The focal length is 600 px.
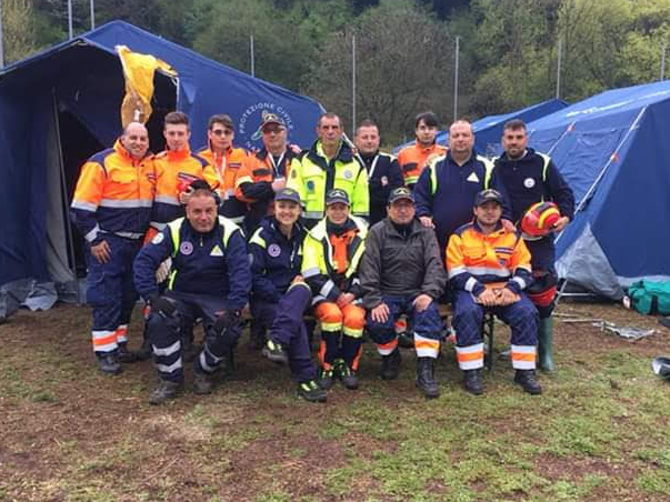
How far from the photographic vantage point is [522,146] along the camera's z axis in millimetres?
4221

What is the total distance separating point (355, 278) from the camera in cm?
403

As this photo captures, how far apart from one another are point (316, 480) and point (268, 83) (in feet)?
15.5

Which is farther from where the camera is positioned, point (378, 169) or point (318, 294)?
point (378, 169)

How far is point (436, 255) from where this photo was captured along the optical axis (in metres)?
3.98

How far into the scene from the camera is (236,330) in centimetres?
367

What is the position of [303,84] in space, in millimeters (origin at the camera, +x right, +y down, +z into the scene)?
(-1606, -8625, 31113)

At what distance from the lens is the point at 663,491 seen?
261 cm

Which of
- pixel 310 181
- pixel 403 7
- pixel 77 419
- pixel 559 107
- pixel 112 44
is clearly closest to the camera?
pixel 77 419

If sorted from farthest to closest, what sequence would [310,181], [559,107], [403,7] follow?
[403,7] > [559,107] > [310,181]

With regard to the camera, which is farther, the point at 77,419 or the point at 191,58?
the point at 191,58

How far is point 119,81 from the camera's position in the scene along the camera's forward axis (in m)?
6.13

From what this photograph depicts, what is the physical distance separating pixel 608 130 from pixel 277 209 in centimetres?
454

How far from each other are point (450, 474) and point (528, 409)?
3.28ft

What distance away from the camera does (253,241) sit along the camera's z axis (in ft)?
13.2

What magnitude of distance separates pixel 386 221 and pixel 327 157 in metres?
0.69

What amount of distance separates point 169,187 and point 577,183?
4.75 meters

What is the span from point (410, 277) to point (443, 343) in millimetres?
1058

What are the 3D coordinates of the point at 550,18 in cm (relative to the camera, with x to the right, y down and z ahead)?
(944, -1019, 2590)

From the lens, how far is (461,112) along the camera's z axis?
91.8 feet

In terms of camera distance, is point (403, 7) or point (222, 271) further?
point (403, 7)

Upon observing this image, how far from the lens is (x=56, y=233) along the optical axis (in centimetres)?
636

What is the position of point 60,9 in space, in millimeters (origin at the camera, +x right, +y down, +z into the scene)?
(-16007, -14110, 35440)
